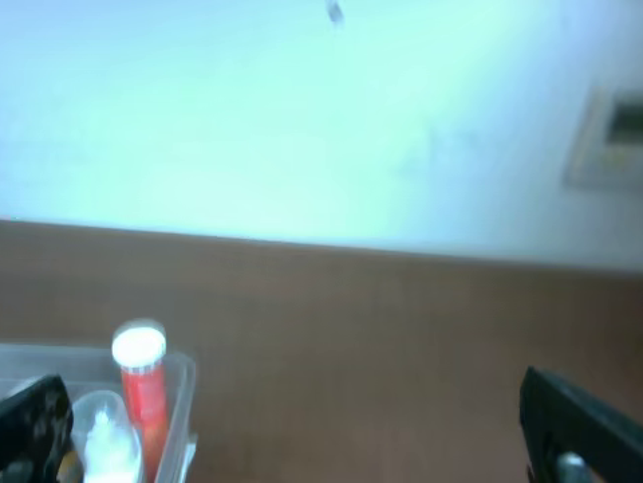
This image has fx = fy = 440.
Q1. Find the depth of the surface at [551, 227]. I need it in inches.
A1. Looks like 27.0 inches.

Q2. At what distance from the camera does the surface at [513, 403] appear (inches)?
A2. Maybe 3.6 inches.

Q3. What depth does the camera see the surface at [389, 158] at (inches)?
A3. I'd estimate 25.5 inches.

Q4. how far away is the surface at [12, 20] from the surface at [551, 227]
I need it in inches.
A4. It's about 32.9 inches.

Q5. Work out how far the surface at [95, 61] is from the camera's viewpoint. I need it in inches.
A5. About 23.1 inches.

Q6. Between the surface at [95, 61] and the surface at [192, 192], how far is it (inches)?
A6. My estimate is 9.1 inches.

